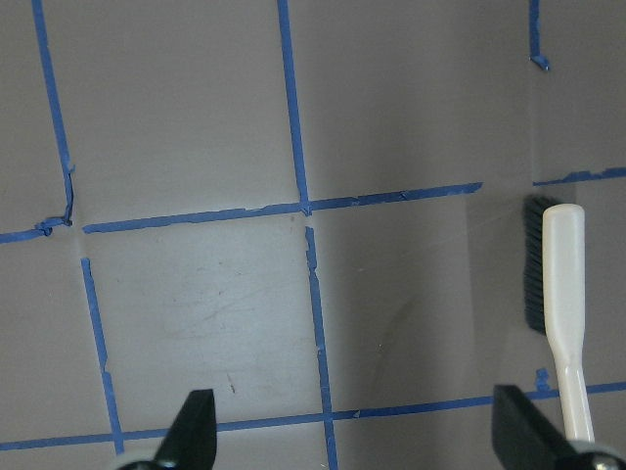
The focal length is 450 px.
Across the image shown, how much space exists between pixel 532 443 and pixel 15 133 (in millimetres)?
526

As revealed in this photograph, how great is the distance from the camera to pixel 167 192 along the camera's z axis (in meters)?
0.473

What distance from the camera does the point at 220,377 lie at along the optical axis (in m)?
0.505

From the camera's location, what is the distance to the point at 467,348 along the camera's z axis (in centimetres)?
50.0

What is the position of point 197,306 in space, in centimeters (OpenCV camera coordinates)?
(-12.9, 7.6, 49.3)

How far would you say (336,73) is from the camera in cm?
45.4

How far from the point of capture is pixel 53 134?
46.3 centimetres

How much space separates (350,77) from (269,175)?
12.8 centimetres

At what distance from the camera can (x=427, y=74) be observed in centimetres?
45.5

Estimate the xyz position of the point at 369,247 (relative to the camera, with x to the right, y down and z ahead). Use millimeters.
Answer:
(57, 11, 482)

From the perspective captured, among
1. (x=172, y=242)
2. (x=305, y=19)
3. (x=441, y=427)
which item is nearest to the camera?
(x=305, y=19)

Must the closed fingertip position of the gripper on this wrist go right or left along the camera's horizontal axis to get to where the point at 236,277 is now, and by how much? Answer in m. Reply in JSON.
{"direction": "left", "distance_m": 0.098}

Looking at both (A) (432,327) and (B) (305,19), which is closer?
(B) (305,19)

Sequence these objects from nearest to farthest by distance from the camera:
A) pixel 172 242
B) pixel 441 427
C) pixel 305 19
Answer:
pixel 305 19 → pixel 172 242 → pixel 441 427

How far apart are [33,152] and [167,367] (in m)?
0.267

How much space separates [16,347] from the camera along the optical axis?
0.499 m

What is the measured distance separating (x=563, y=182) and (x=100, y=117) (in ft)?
1.579

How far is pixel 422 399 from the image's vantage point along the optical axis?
1.670 ft

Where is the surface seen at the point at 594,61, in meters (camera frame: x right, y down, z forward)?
(0.278, -0.176, 0.452)

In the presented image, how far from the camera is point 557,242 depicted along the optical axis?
0.438 meters

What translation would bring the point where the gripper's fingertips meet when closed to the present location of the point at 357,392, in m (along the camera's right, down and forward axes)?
(0.034, 0.116, 0.348)

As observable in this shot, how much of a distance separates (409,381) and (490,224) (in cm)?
19.3

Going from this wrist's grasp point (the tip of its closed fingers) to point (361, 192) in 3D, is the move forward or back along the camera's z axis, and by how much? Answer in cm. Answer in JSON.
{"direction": "forward", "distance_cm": 31.3}

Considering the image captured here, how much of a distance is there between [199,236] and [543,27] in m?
0.406

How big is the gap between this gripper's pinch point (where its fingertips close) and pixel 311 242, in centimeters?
32.5

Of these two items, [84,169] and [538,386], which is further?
[538,386]

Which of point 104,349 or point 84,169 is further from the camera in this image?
point 104,349
